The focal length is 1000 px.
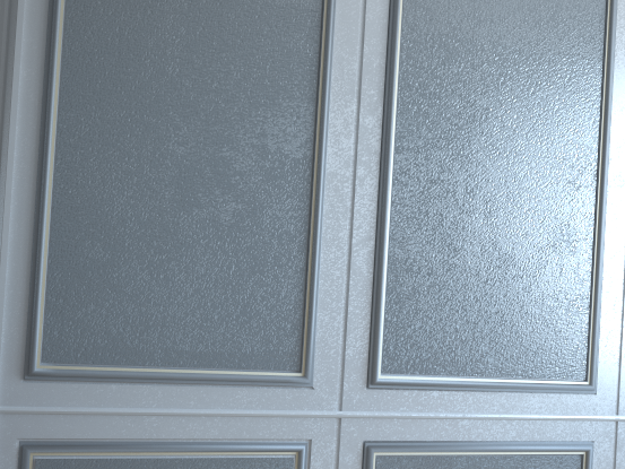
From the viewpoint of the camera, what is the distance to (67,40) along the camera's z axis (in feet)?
8.64

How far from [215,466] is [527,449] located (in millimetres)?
1040

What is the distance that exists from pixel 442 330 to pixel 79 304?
112cm

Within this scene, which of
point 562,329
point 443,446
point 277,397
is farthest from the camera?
point 562,329

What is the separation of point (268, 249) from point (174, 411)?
53 cm

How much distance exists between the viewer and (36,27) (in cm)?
260

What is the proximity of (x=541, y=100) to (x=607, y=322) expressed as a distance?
2.52 ft

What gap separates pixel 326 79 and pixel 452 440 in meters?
1.16

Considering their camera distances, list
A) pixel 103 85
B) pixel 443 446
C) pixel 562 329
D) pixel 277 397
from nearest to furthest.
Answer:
pixel 103 85, pixel 277 397, pixel 443 446, pixel 562 329

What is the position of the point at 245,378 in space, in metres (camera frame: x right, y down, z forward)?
(-0.19, 0.40, 2.79)

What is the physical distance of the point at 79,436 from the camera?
8.56 ft

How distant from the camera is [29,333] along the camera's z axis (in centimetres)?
256

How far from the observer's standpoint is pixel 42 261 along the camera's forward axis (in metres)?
2.57

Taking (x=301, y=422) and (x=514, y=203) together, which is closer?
(x=301, y=422)

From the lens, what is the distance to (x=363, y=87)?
9.83 ft

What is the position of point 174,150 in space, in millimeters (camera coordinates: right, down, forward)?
(-378, -229, 2746)

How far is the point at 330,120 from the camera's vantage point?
2948mm

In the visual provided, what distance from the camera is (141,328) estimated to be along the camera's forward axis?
2.69 meters

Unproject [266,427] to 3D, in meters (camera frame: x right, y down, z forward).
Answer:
(-0.13, 0.55, 2.83)

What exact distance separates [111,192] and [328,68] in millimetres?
740

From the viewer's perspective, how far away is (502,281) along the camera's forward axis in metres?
3.18

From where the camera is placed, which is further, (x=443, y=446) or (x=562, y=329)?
(x=562, y=329)
